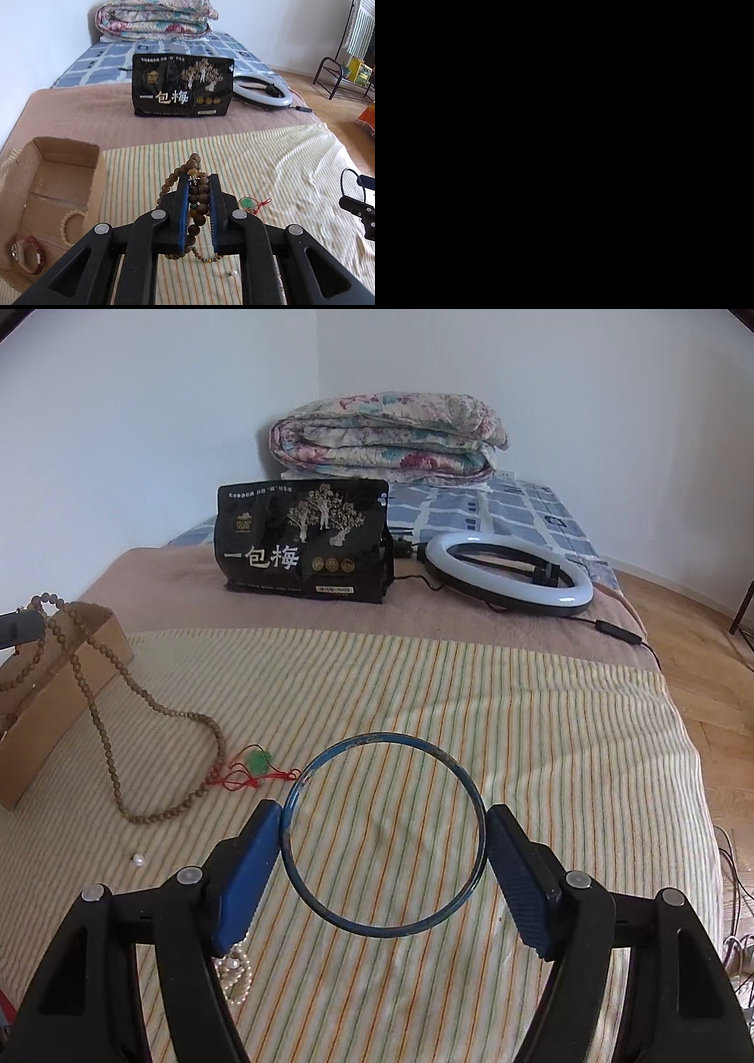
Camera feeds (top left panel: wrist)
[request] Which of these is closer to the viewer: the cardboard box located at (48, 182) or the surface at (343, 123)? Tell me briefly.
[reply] the cardboard box located at (48, 182)
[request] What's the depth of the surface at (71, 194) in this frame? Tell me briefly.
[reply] Estimated at 26.4cm.
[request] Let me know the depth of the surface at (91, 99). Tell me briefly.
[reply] Looks like 45.9cm.
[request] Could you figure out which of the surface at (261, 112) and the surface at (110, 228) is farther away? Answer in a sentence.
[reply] The surface at (261, 112) lies farther out.
